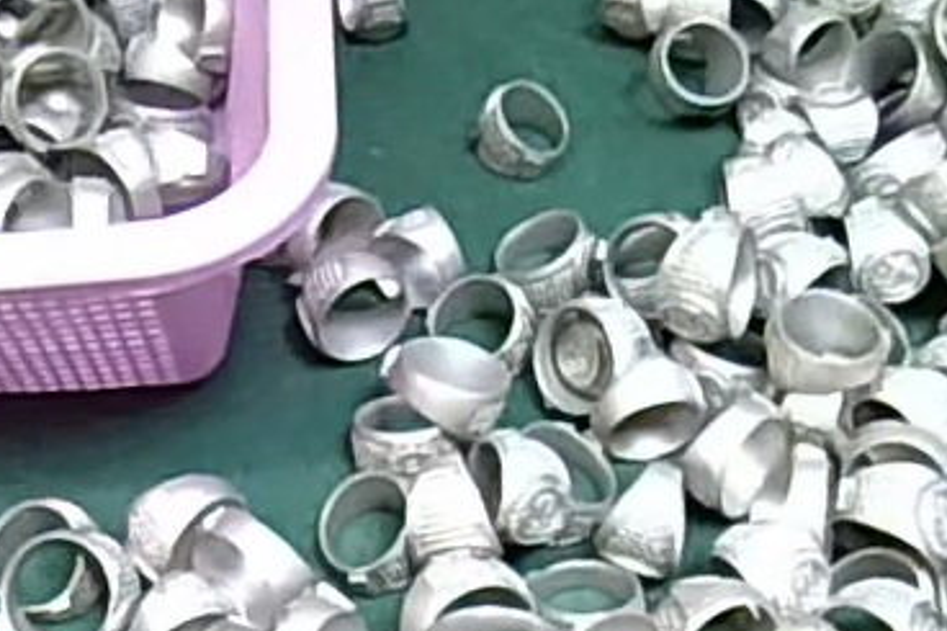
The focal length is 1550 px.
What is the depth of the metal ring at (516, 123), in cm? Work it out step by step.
Opposite edges: (523, 78), (523, 181)
Physical size ≈ 2.7 cm
Size in the image = 181 − 78 = 103 px
Depth = focal length × physical size ÷ size in the image = 1550 × 2.7 ÷ 103 = 40.6 cm
